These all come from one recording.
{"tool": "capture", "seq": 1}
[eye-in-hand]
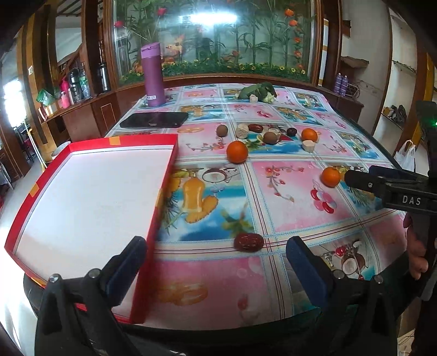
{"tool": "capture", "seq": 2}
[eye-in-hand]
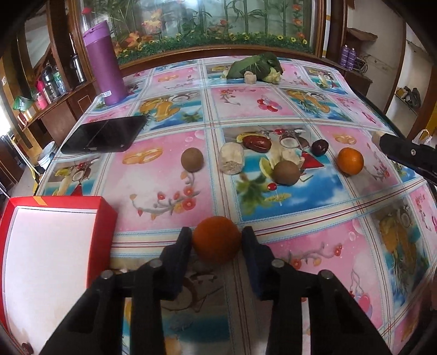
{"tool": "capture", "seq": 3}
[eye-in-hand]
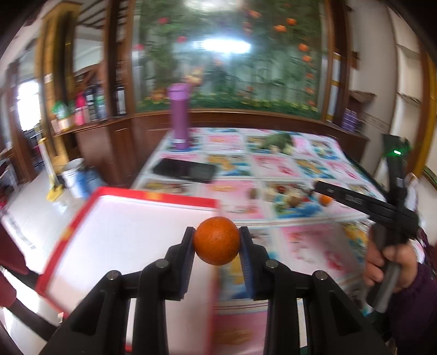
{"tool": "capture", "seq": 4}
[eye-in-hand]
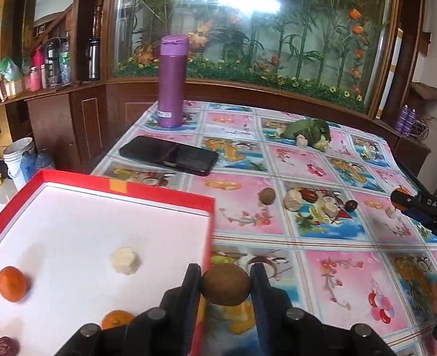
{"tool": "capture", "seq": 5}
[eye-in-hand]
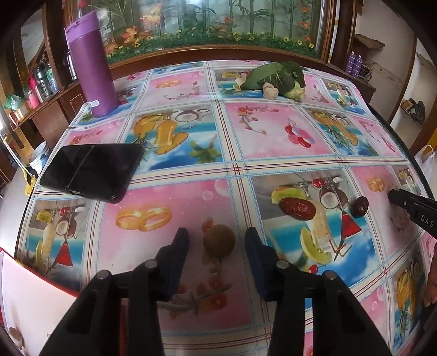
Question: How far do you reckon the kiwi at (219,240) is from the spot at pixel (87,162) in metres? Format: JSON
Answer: {"value_m": 0.18}

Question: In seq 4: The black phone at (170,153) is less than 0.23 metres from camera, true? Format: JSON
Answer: {"value": false}

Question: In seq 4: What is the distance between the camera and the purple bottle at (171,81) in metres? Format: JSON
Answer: {"value_m": 0.48}

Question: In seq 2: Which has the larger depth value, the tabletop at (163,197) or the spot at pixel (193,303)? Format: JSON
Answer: {"value": "tabletop at (163,197)"}

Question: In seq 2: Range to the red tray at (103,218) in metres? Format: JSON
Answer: {"value_m": 0.12}

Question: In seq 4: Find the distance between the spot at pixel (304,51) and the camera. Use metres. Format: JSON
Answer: {"value_m": 1.24}

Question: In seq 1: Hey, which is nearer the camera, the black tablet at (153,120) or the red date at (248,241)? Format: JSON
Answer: {"value": "red date"}

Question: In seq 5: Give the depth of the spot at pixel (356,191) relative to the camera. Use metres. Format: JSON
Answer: {"value_m": 0.15}

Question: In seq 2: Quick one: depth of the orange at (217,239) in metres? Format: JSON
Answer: {"value_m": 0.10}

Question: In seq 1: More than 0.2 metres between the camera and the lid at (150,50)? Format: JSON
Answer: {"value": true}

